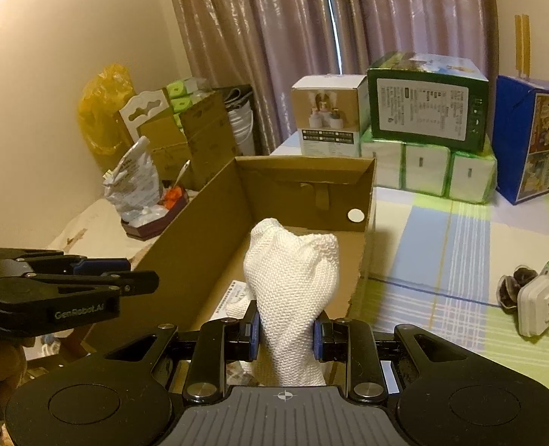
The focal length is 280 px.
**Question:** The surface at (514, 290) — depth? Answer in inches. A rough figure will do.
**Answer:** 10 in

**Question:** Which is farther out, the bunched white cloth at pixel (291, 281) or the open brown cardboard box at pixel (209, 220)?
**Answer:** The open brown cardboard box

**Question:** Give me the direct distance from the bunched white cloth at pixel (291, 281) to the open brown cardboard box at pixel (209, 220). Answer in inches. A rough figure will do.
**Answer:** 11 in

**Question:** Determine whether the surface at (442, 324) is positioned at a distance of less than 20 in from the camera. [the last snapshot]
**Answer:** Yes

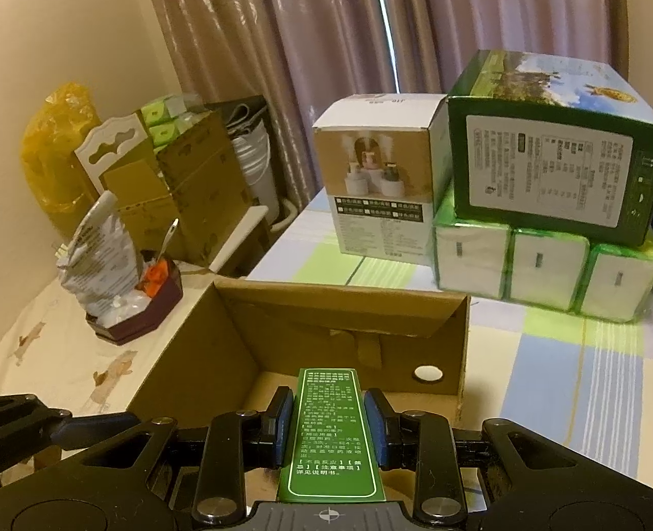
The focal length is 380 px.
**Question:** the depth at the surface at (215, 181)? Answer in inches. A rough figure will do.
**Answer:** 48 in

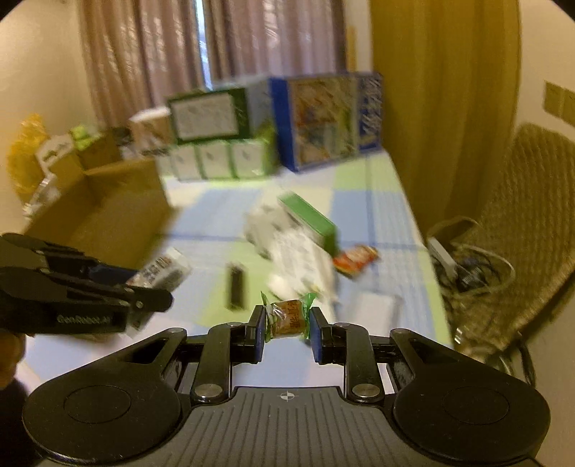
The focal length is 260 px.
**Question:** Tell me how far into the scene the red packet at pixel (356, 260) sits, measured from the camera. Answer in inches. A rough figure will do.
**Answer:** 15 in

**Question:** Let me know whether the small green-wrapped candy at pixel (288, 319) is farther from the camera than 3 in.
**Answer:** Yes

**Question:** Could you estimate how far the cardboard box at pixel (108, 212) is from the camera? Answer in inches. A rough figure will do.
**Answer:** 13 in

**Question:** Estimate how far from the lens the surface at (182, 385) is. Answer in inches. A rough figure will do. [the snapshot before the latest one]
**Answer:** 11 in

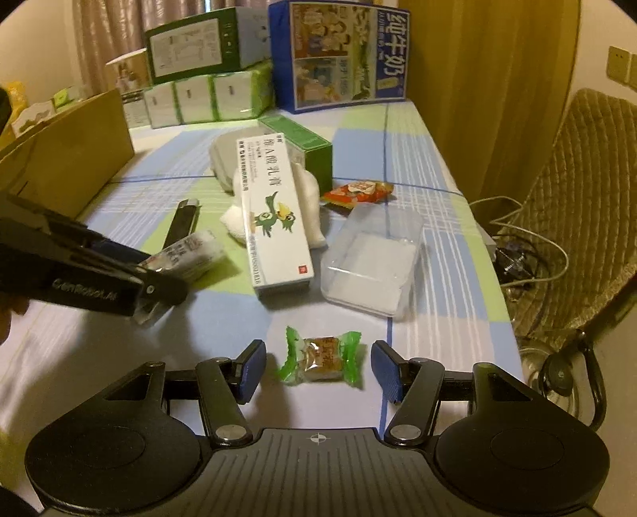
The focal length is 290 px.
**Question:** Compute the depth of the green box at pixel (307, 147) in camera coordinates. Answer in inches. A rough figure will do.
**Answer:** 10 in

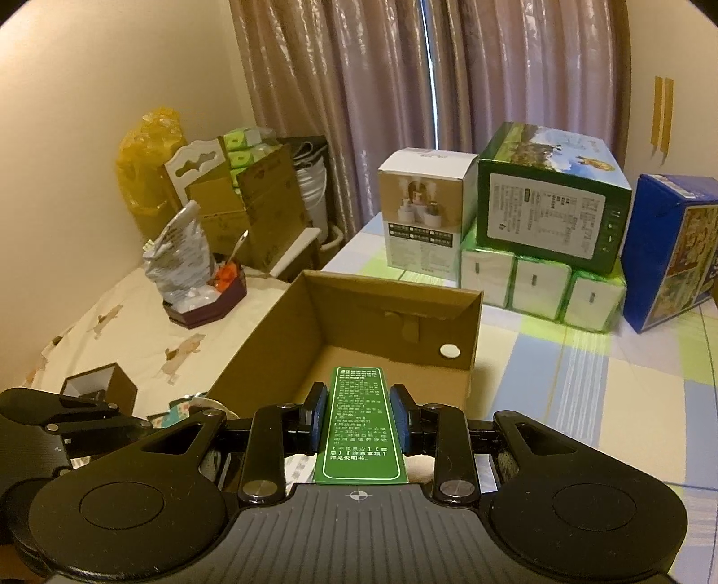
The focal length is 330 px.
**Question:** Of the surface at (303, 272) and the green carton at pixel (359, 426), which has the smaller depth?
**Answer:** The green carton at pixel (359, 426)

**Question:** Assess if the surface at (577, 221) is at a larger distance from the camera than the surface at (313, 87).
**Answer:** No

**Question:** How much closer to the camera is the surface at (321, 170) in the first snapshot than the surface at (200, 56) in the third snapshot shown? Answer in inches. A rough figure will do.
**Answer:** 34 in

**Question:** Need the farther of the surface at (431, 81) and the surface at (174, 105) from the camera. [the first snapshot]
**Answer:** The surface at (174, 105)

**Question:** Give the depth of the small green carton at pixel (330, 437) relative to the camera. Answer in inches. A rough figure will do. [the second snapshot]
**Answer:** 4 in

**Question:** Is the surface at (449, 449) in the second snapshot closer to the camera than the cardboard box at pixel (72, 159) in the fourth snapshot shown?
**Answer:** Yes

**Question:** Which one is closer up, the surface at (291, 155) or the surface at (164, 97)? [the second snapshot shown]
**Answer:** The surface at (164, 97)

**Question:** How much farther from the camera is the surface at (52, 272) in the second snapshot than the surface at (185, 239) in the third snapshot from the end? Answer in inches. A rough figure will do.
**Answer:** 34 in

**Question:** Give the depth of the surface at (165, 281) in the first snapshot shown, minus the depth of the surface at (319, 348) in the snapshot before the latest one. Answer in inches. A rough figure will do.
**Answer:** 6 in

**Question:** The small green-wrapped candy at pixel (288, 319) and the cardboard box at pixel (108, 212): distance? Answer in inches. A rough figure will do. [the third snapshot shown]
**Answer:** 14 in

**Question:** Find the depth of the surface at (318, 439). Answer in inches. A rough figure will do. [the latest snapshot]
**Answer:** 4 in

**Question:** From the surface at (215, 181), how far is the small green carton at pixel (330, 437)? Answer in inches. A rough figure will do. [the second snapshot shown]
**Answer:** 49 in

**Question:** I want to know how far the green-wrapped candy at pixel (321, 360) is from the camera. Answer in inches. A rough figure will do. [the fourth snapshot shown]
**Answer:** 6 in

